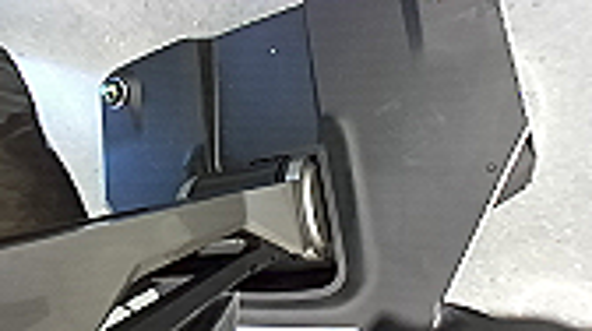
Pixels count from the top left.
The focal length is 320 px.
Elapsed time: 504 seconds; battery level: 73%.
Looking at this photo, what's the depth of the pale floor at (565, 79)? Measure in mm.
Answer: 547 mm
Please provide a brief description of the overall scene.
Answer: A large, dark grey panel with angled edges and a recessed opening occupies much of the view, with a dark bluish section beside it. A grey angular arm-like part extends from the left towards the opening, where a shiny curved metallic edge is visible. A pale, speckled surface appears in the background.
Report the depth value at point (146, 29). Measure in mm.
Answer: 889 mm
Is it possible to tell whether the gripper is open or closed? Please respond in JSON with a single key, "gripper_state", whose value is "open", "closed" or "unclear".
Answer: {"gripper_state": "unclear"}
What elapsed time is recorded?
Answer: The recorded elapsed time is 504 seconds.
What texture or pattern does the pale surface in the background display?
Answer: Fine, speckled texture
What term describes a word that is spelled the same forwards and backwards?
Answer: Such a word is called a palindrome.
